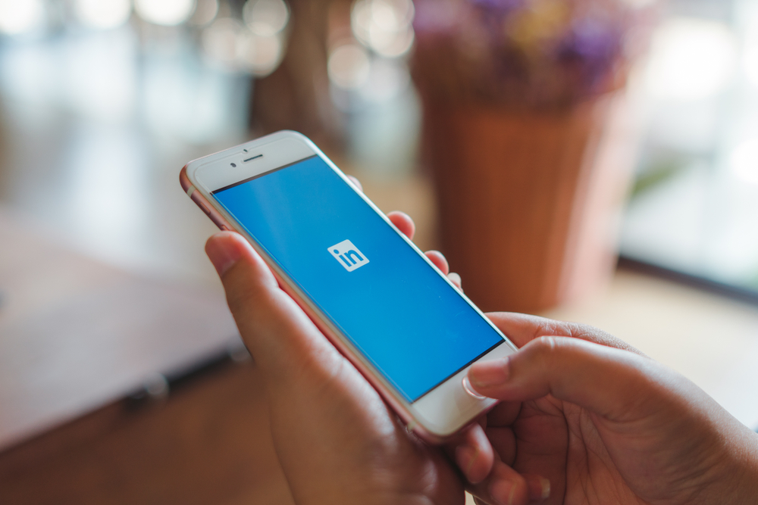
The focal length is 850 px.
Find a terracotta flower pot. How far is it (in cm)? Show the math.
Position in the image: (530, 198)
Edge pixels: (508, 309), (547, 112)
Span in the image = √((547 − 508)² + (309 − 112)²) = 201 px
Actual span ≈ 13.6 cm
Depth = focal length × actual span ÷ span in the image = 850 × 13.6 ÷ 201 = 57.5 cm
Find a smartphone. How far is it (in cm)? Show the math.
Position in the image: (352, 276)
Edge pixels: (227, 149), (484, 410)
Span in the image = √((484 − 227)² + (410 − 149)²) = 366 px
Actual span ≈ 12.6 cm
Depth = focal length × actual span ÷ span in the image = 850 × 12.6 ÷ 366 = 29.3 cm
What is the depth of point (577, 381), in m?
0.26
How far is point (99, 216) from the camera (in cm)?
78.3
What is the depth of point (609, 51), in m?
0.50
